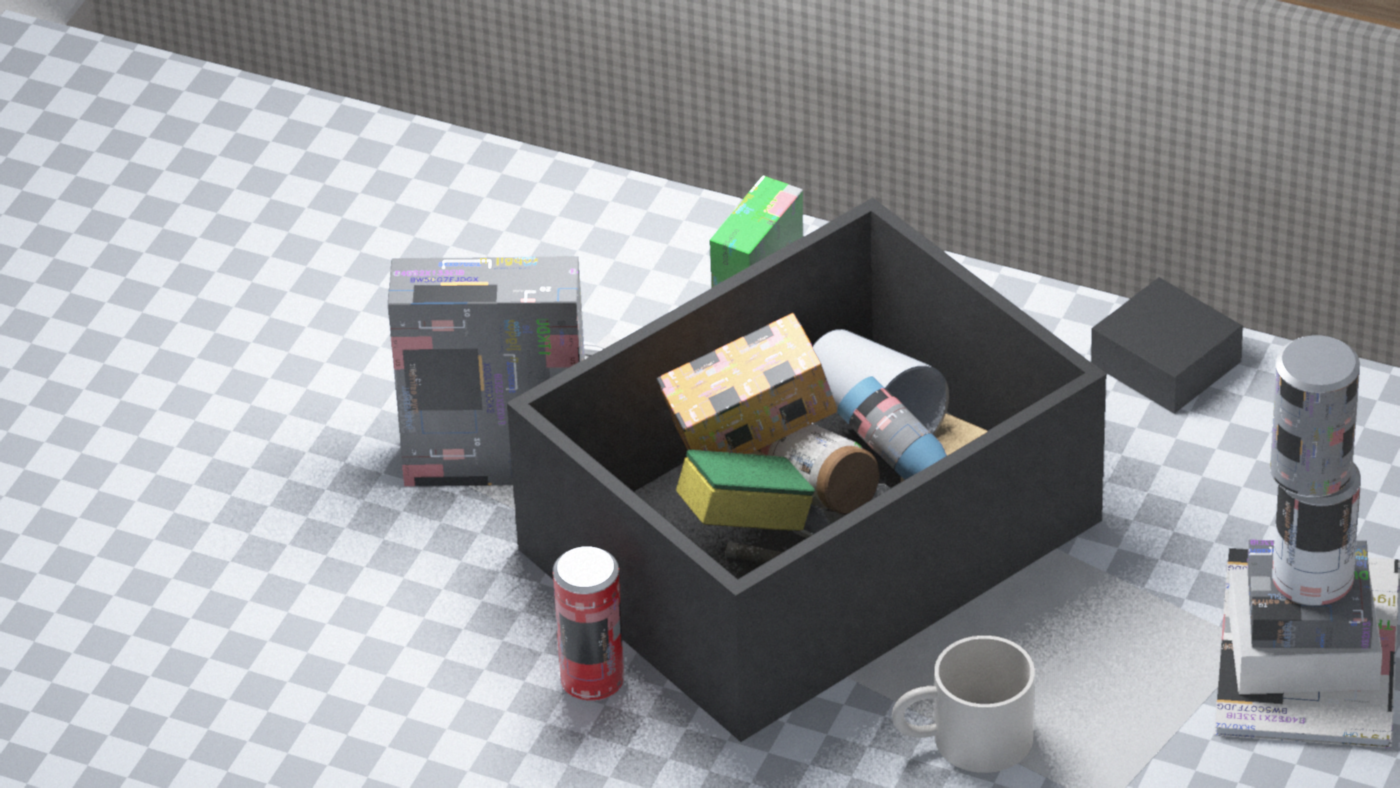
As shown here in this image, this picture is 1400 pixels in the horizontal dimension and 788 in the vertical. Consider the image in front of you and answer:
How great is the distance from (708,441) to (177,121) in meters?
0.79

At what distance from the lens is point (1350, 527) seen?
13.936 feet

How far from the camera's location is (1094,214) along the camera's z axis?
4.89 m

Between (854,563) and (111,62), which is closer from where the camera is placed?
(854,563)

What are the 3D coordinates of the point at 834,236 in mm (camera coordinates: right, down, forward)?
(116, -136, 4537)

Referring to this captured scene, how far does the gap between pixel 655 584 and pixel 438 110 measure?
3.190 feet

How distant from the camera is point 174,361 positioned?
15.383 ft

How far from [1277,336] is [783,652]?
0.81m

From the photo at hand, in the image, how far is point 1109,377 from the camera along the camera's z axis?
4.64 meters

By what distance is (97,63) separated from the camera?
16.414 feet

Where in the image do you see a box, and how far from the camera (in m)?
(475, 356), 4.455 m

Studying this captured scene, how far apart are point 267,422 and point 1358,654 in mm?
990

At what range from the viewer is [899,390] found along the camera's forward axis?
14.875 feet

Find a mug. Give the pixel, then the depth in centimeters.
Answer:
(978, 704), 424.1 centimeters

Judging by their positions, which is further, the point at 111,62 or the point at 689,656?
the point at 111,62

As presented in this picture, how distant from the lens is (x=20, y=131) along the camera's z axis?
16.180ft

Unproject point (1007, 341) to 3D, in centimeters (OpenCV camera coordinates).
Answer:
(26.1, -4.5, 446.9)

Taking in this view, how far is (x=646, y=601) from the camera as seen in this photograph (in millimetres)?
4345
